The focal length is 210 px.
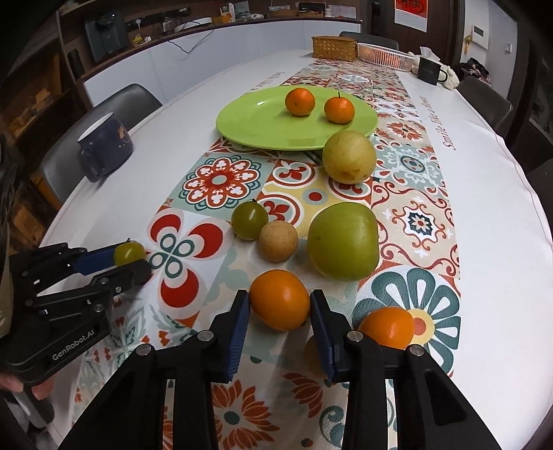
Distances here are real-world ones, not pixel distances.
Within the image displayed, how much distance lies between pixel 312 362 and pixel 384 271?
0.081m

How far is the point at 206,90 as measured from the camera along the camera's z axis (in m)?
0.426

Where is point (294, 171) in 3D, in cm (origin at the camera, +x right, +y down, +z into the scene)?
(1.5, -6.6, 20.5)

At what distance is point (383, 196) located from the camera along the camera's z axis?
18.0 centimetres

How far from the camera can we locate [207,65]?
96.8 centimetres

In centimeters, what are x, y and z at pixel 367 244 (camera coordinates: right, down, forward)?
(4.8, 0.3, 10.9)

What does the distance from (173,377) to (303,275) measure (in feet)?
0.350

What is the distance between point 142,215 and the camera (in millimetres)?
195

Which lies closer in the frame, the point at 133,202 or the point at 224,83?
the point at 133,202

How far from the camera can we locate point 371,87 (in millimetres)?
368

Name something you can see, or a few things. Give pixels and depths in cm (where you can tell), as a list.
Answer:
- bright patterned runner (408, 222): 16.2 cm
- white counter (194, 59)

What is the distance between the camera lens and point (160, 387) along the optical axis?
0.177 ft

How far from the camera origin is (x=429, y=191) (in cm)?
18.0

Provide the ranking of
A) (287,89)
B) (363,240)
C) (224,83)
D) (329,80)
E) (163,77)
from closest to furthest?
(363,240) < (287,89) < (329,80) < (224,83) < (163,77)

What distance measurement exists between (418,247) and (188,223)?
200 millimetres

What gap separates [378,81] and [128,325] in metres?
0.674

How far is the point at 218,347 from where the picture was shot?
0.072m

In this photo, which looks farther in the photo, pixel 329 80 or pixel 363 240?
pixel 329 80
